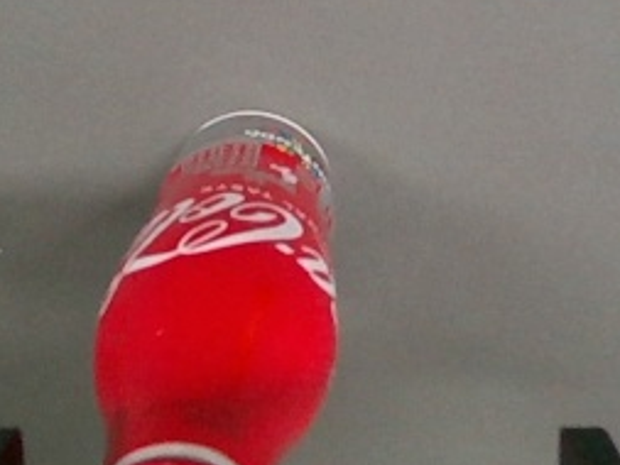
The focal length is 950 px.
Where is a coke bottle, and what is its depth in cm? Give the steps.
Pixel: (216, 334)
Endpoints: (96, 381), (313, 420)
Size in the image = √((313 - 96)² + (420 - 381)²) = 220 px
Real size ≈ 4.1 cm
Distance from the camera = focal length × real size / size in the image = 950 × 4.1 / 220 = 17.7 cm
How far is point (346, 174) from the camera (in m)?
0.31
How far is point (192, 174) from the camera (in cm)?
24.3
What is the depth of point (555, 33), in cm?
29.9
